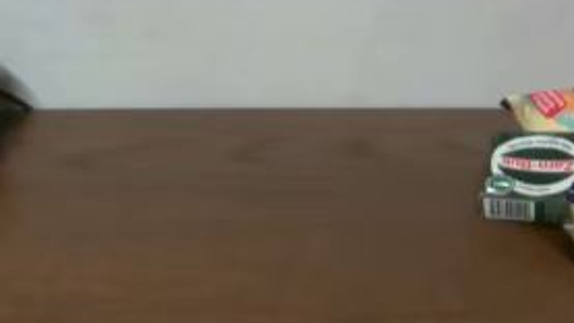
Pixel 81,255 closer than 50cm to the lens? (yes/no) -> yes
